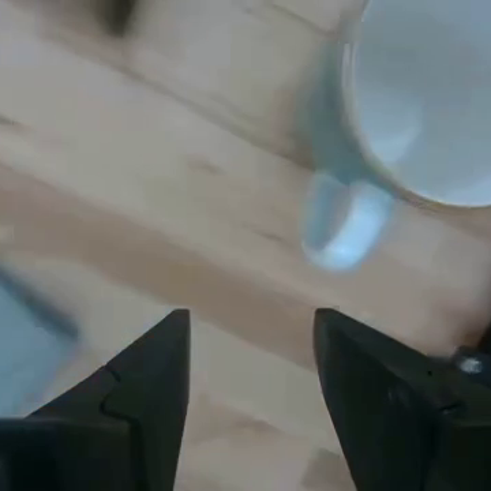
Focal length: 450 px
[request] I need the approach-axis distance from the fingertips to the small white mug at pixel (482,96). Round it.
[reply] approx. 7 inches
[request] In which direction and by how much should the end effector translate sideways to align with the small white mug at pixel (482,96)? Round it.
[reply] right: 6 inches
[request] In the wrist cam view, is the small white mug at pixel (482,96) up or down from where the gripper points, and by how much? Round it.
[reply] up: 2 inches
